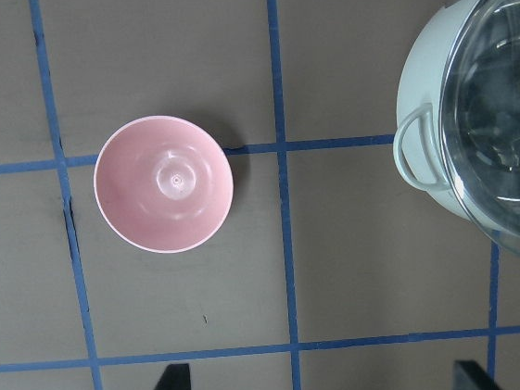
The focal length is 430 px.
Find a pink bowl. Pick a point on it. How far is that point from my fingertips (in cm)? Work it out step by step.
Where the fingertips would meet: at (318, 372), depth: about 16.0 cm
Pink bowl: at (162, 177), depth: about 46.2 cm
Forward = object depth - fingertip depth = 46.2 - 16.0 = 30.2 cm
Right of the fingertips: about -14.6 cm
Down from the fingertips: about -10.0 cm
Total distance = sqrt(forward^2 + right^2 + down^2) = sqrt(30.2^2 + (-14.6)^2 + (-10.0)^2) = 35.0 cm
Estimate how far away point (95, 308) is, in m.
0.499
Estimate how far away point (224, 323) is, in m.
0.507
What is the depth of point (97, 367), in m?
0.514
